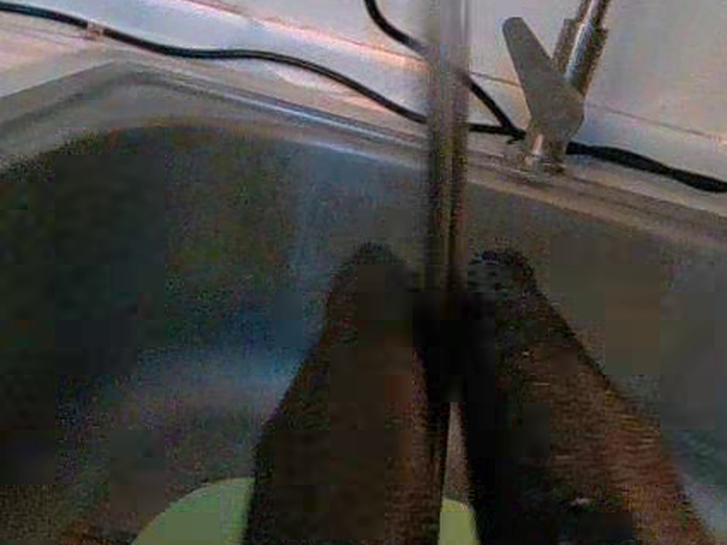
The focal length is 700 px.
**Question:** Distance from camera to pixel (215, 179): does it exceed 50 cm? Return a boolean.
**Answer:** False

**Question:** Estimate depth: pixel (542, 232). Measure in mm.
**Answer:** 400 mm.

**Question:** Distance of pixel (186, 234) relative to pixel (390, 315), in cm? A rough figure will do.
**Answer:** 31 cm.

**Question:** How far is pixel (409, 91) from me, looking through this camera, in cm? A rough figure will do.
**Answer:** 45 cm.

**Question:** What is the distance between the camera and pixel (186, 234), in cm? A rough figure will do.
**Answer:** 37 cm.

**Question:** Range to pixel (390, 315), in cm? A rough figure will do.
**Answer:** 8 cm.

